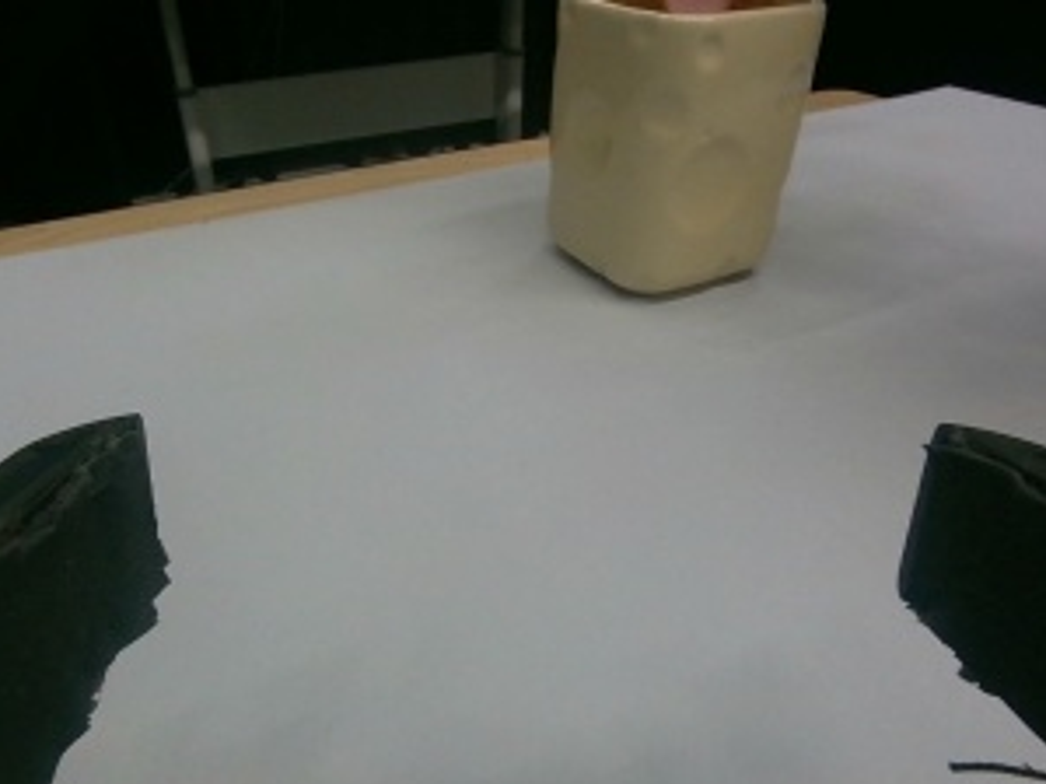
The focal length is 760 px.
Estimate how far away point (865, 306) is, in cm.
32.5
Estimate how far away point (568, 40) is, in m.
0.305
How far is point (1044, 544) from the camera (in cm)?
7.4
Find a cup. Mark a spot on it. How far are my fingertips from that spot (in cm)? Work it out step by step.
Where the fingertips would meet: at (523, 471), depth ≈ 11.4 cm
Cup: at (680, 148), depth ≈ 28.5 cm
Ahead = object depth − fingertip depth = 28.5 − 11.4 = 17.1 cm
Right of the fingertips ≈ 7.4 cm
Down from the fingertips ≈ -11.0 cm
Distance = √(ahead² + right² + down²) = √(17.1² + 7.4² + (-11.0)²) = 21.6 cm
